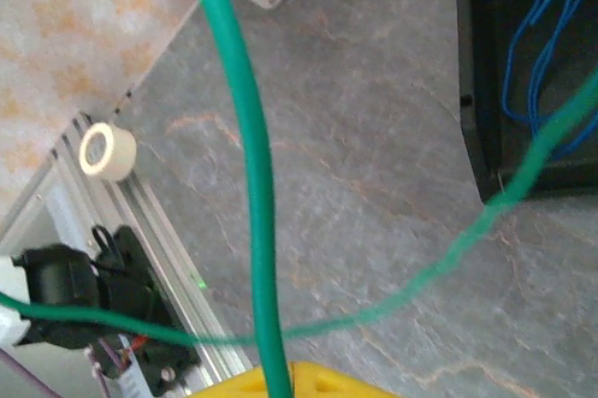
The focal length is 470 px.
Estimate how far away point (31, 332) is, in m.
0.388
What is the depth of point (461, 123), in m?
0.292
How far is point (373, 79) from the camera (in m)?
0.421
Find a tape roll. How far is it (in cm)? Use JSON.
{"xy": [107, 146], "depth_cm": 56.2}
